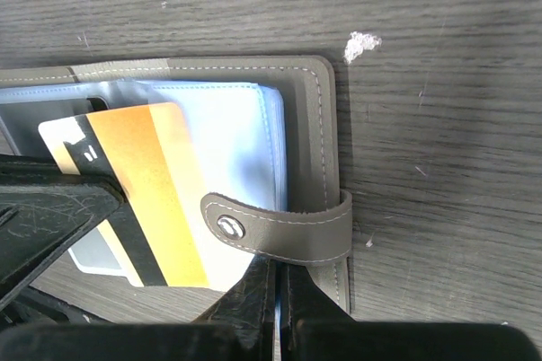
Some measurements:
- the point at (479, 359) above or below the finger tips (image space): Below.
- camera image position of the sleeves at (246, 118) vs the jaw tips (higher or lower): Higher.
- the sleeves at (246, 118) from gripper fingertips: 57 millimetres.
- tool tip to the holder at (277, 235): 34 millimetres.
